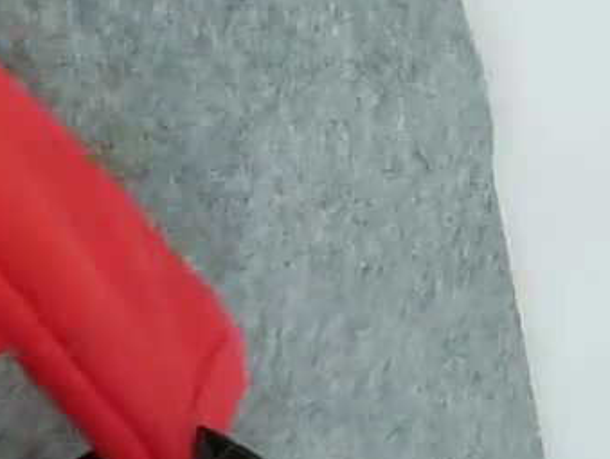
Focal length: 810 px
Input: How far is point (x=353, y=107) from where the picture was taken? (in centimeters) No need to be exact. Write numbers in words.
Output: twenty-six centimetres
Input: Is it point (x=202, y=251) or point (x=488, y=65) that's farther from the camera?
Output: point (x=488, y=65)
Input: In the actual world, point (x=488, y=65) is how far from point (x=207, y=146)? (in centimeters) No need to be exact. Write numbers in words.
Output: fourteen centimetres
